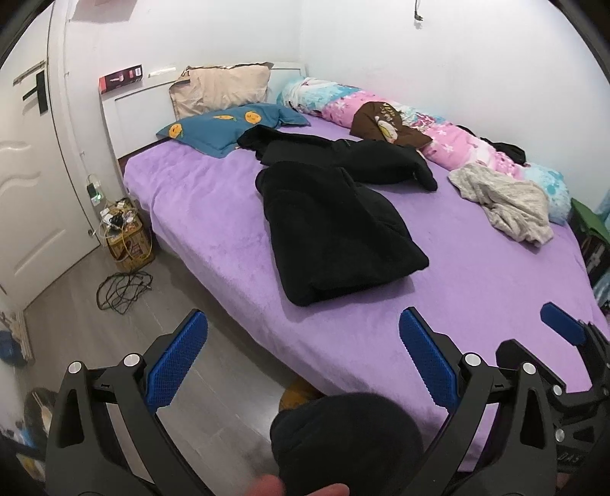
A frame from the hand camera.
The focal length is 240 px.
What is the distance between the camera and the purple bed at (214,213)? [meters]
approx. 0.592 meters
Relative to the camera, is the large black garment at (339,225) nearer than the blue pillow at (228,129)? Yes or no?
yes
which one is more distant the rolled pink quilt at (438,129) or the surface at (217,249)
the rolled pink quilt at (438,129)
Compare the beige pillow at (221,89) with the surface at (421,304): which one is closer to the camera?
the surface at (421,304)
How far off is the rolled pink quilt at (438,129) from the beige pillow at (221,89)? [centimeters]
approx. 118.2 centimeters
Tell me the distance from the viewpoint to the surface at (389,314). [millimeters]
approx. 400 millimeters
